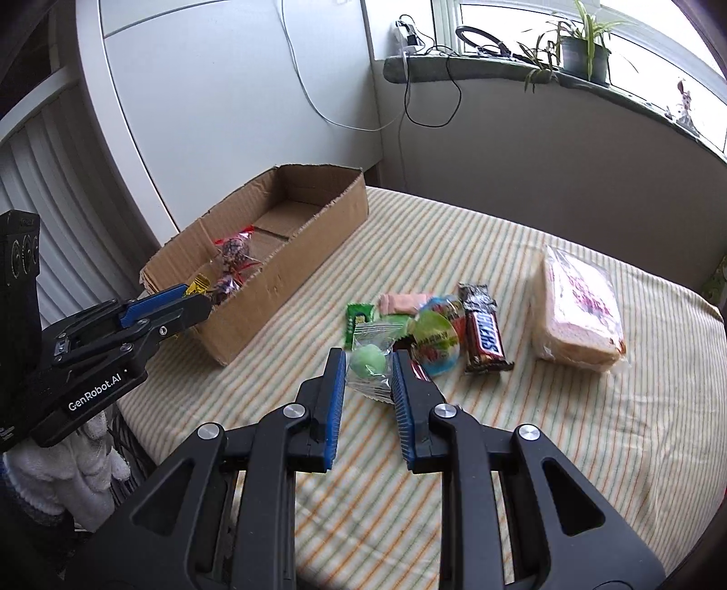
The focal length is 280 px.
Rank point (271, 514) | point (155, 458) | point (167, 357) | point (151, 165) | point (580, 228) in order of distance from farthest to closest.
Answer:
1. point (580, 228)
2. point (151, 165)
3. point (167, 357)
4. point (155, 458)
5. point (271, 514)

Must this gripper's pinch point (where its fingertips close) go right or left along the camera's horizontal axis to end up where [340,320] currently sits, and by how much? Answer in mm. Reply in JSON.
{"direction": "left", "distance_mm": 24}

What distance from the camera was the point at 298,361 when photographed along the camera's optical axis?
0.733 feet

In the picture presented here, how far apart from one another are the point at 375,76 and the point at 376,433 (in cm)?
79.5

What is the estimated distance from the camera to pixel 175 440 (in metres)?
0.17

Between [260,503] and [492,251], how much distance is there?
0.30 meters

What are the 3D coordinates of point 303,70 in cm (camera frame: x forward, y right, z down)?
(43.6, -12.7, -44.4)

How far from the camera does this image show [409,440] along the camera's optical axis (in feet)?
0.23

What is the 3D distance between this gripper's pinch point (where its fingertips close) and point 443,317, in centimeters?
9.7

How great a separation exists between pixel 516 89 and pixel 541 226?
36.0cm

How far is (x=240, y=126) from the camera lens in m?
0.39

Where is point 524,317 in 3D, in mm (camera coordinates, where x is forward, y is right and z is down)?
(223, 143, 27)

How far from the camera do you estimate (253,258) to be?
1.067 ft

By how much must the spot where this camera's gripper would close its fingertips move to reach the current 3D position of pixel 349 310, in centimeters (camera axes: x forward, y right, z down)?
(12.3, -1.5, -1.5)

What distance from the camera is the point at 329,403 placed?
3.27 inches

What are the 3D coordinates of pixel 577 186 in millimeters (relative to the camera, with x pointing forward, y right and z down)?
(496, 508, -242)

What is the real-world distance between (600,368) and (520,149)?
573 mm

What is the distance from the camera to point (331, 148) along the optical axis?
60.2 cm

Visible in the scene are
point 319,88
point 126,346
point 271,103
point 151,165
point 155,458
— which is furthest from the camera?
point 319,88

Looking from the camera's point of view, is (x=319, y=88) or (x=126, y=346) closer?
(x=126, y=346)

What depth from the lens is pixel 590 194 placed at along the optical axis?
0.48 m

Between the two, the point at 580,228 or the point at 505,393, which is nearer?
the point at 505,393

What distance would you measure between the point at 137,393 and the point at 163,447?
79mm

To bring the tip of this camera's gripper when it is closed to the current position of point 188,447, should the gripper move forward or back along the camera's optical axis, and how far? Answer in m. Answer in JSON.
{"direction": "back", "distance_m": 0.074}

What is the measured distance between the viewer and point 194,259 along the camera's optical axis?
316mm

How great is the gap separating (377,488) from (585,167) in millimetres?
715
